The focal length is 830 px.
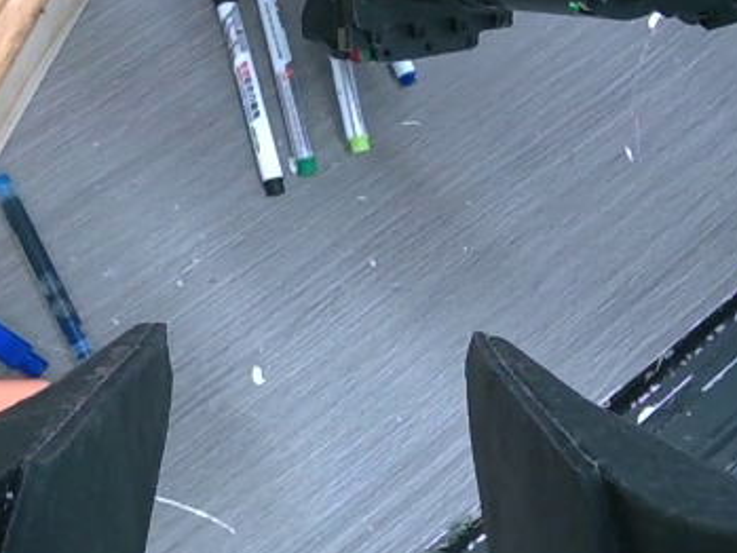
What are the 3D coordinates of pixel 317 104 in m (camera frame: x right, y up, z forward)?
(-0.026, 0.088, 0.419)

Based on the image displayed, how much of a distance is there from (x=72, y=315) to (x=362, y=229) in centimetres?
14.5

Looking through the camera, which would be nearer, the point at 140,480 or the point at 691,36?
the point at 140,480

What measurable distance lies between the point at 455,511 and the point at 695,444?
0.137m

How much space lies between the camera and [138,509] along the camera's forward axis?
0.124 m

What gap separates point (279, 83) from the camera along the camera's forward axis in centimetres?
40.8

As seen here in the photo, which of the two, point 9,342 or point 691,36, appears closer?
point 9,342

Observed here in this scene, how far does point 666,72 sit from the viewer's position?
0.471 metres

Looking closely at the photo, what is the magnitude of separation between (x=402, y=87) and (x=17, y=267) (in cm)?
21.1

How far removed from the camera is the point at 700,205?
1.526ft

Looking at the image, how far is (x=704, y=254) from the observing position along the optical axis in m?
0.462

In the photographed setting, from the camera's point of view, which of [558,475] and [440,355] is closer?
[558,475]

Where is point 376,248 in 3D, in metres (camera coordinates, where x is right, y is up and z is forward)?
(0.004, 0.014, 0.418)

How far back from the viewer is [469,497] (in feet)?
1.356

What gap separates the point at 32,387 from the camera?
358mm

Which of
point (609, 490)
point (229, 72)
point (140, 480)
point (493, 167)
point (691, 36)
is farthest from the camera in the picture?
point (691, 36)

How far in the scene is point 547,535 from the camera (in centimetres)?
9.7

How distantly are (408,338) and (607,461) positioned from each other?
0.328 metres

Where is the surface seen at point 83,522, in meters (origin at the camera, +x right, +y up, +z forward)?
(-0.033, -0.028, 0.095)

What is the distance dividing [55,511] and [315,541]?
0.323 m

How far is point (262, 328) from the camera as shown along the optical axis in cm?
39.9

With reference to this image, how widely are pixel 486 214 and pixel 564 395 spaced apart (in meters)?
0.329

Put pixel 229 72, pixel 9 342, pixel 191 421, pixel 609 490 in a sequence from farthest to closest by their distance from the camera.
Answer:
pixel 229 72 → pixel 191 421 → pixel 9 342 → pixel 609 490
